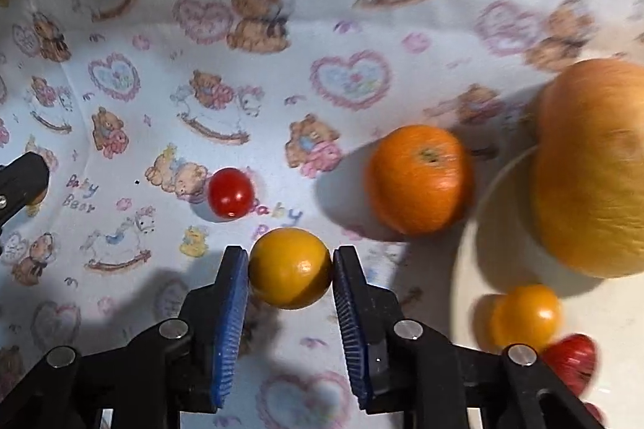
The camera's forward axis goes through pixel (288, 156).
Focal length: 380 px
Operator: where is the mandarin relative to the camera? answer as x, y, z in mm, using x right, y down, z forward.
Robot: (51, 8, 145)
